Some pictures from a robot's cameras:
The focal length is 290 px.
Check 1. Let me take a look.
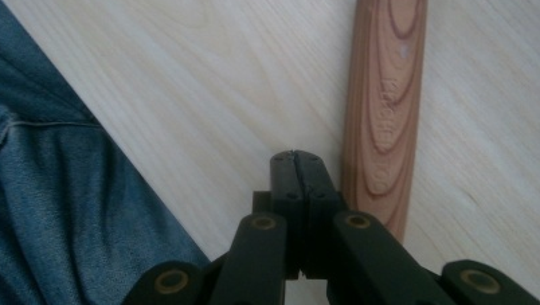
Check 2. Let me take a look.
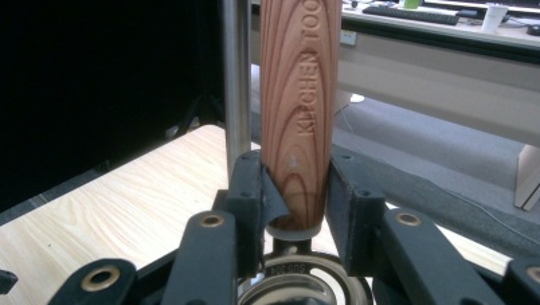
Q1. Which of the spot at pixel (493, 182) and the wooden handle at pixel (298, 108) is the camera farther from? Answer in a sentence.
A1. Of the spot at pixel (493, 182) and the wooden handle at pixel (298, 108), the one sitting further away is the spot at pixel (493, 182).

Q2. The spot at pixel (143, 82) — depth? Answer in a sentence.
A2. Along the camera's viewing axis, the spot at pixel (143, 82) is 130 centimeters out.

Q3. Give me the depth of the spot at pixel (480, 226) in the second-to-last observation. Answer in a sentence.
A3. The z-distance from the camera to the spot at pixel (480, 226) in the second-to-last observation is 11 centimeters.

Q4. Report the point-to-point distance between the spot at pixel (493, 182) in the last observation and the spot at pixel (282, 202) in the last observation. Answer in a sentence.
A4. The vector from the spot at pixel (493, 182) in the last observation to the spot at pixel (282, 202) in the last observation has a length of 279 centimeters.

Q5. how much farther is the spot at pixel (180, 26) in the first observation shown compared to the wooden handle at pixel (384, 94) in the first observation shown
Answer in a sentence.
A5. Relative to the camera, the spot at pixel (180, 26) in the first observation shown is deeper than the wooden handle at pixel (384, 94) in the first observation shown by 3 centimeters.

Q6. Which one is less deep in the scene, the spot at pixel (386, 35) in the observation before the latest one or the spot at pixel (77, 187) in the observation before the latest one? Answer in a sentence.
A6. Weighing the spot at pixel (386, 35) in the observation before the latest one against the spot at pixel (77, 187) in the observation before the latest one for camera distance, the nearer is the spot at pixel (386, 35) in the observation before the latest one.

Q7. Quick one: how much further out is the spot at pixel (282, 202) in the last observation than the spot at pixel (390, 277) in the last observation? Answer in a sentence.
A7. Measured from the camera, the spot at pixel (282, 202) in the last observation sits behind the spot at pixel (390, 277) in the last observation by 2 centimeters.

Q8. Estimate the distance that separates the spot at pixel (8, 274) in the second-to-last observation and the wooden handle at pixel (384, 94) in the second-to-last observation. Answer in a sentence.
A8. Measured point to point, the spot at pixel (8, 274) in the second-to-last observation and the wooden handle at pixel (384, 94) in the second-to-last observation are 23 centimeters apart.

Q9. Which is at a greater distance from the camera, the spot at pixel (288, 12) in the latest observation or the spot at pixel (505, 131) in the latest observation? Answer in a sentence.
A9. Of the spot at pixel (288, 12) in the latest observation and the spot at pixel (505, 131) in the latest observation, the more remote from the camera is the spot at pixel (505, 131) in the latest observation.

